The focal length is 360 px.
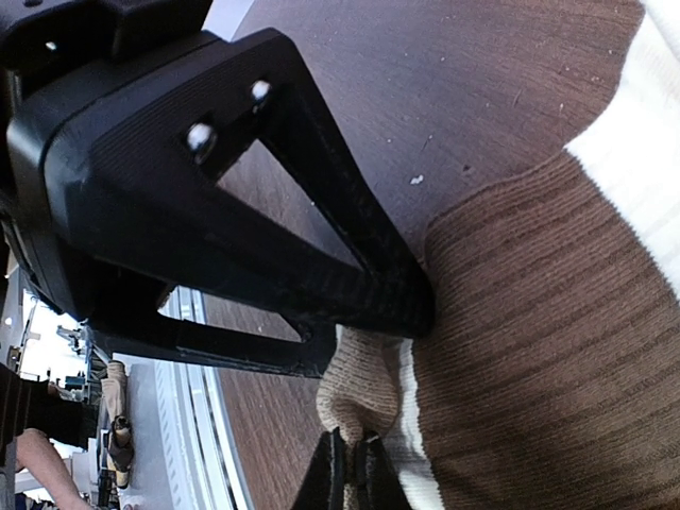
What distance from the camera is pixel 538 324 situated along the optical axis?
0.071m

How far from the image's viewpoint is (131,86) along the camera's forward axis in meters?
0.045

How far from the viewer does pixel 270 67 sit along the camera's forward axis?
2.70 inches

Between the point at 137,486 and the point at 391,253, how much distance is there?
1.497 ft

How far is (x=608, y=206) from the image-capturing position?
0.207 ft

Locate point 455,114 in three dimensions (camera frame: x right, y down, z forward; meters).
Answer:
(0.034, -0.043, 0.103)

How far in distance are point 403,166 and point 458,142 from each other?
0.072ft

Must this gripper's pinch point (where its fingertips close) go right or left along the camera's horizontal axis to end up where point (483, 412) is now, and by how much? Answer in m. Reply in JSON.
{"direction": "right", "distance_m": 0.031}

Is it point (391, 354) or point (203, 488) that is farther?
point (203, 488)

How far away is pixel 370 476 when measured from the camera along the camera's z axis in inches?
2.65

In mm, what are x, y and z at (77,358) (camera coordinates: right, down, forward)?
(-2423, 956, 2536)

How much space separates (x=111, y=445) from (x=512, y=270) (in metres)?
0.491

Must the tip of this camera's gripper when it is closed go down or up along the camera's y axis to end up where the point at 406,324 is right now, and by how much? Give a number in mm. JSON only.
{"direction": "up", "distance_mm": 39}

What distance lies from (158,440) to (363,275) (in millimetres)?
307

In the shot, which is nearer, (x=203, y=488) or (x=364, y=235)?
(x=364, y=235)

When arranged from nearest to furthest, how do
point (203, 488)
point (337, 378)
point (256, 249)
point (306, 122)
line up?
point (256, 249)
point (306, 122)
point (337, 378)
point (203, 488)

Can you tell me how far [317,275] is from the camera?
0.206ft

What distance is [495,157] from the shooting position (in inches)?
3.49

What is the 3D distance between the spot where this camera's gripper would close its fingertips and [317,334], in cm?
3.6

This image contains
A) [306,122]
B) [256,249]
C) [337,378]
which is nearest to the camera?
[256,249]

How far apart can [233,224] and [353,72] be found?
0.438ft

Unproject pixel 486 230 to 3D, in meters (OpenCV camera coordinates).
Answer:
(0.035, -0.006, 0.086)

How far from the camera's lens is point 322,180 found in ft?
0.269

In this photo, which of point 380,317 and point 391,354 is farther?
point 391,354

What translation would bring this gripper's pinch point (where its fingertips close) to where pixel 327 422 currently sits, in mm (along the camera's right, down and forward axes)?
(-6, -7, 1)

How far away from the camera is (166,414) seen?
0.252 meters

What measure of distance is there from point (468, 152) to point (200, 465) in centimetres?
22.6
